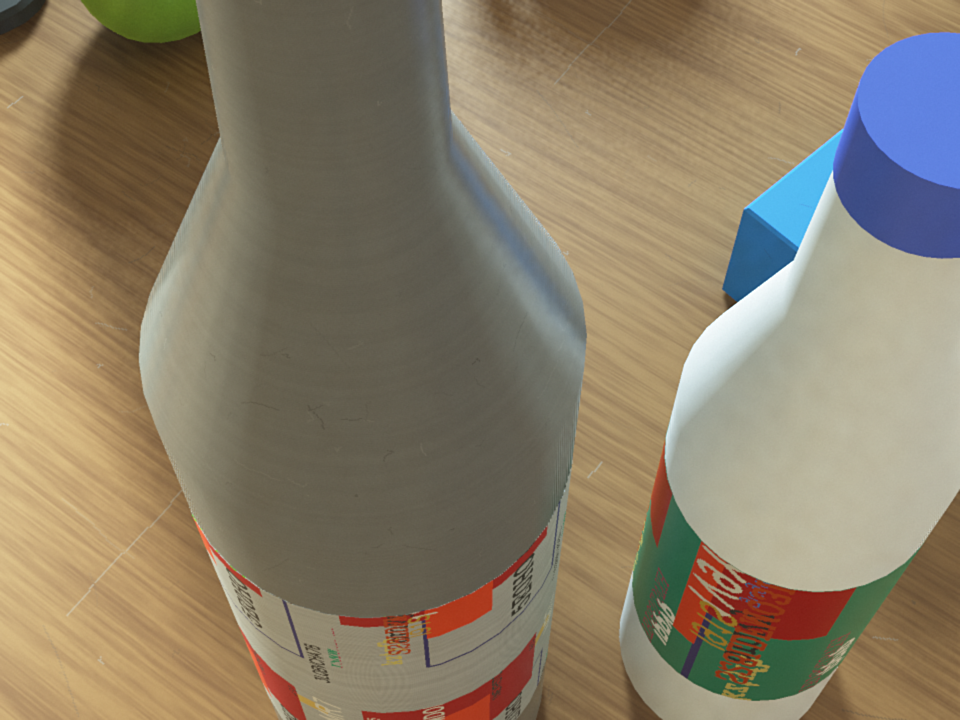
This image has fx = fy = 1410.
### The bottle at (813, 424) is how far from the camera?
25.5 cm

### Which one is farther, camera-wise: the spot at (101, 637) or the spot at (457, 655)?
the spot at (101, 637)

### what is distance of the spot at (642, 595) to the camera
35.6 cm

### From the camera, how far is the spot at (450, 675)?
28.8 cm

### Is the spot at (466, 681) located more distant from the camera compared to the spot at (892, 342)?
yes

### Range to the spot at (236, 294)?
20.0 cm

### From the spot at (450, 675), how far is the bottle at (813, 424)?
9.1 cm

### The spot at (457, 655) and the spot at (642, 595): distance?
8.9 cm

